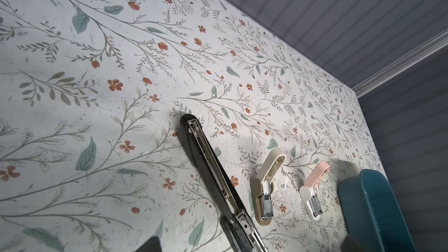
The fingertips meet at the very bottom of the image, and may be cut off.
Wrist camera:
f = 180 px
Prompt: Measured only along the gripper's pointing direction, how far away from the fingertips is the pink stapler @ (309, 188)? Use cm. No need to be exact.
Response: 21

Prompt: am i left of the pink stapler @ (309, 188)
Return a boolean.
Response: true

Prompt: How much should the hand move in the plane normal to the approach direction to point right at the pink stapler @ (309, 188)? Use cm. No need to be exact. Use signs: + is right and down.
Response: (11, 14)

